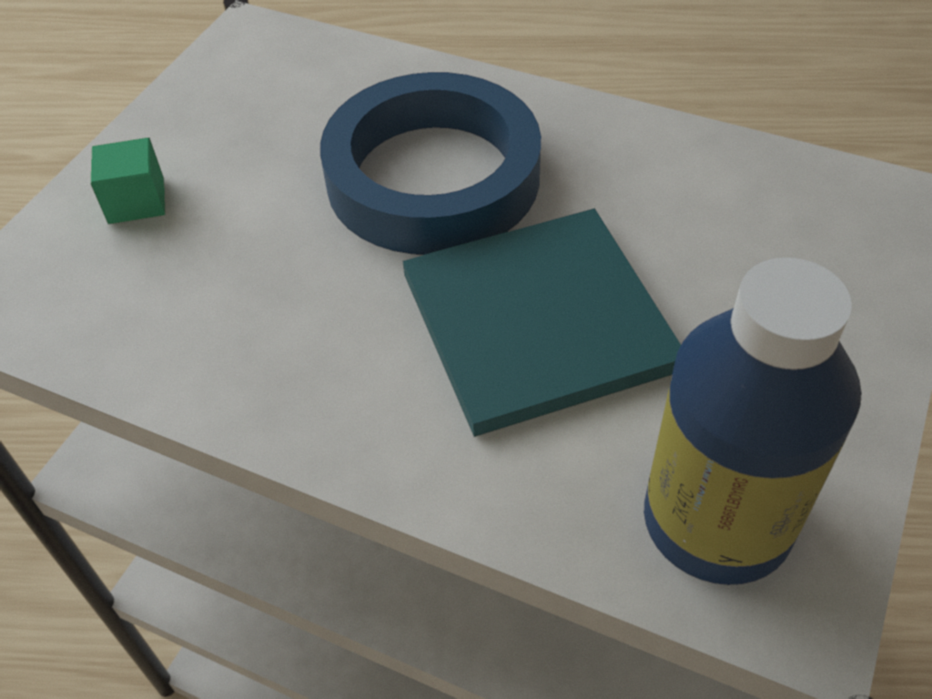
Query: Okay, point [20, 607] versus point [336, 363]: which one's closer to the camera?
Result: point [336, 363]
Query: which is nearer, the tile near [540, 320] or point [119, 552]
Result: the tile near [540, 320]
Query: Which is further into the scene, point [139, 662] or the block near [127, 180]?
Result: point [139, 662]
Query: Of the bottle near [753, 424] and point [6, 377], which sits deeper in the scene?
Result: point [6, 377]
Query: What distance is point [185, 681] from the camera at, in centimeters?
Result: 77.5 cm
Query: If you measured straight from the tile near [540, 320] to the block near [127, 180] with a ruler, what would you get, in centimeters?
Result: 20.2 cm
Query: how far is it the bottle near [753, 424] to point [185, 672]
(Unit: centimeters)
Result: 62.4 cm
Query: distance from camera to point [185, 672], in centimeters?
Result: 77.9 cm
